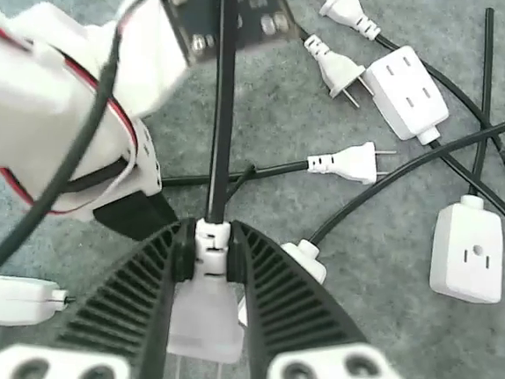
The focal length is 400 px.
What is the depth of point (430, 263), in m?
0.23
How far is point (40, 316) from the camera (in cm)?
20.1
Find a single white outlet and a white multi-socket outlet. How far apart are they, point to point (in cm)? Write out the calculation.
Single white outlet: at (468, 251), depth ≈ 21.3 cm
White multi-socket outlet: at (406, 89), depth ≈ 23.0 cm
Gap across the image ≈ 9.4 cm
Depth gap = 23.0 - 21.3 = 1.7 cm
Straight-line distance = sqrt(gap across the image^2 + depth gap^2) = sqrt(9.4^2 + 1.7^2) = 9.6 cm
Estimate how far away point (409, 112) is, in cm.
22.9
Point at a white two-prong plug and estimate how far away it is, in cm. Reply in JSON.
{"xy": [204, 308], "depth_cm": 12.7}
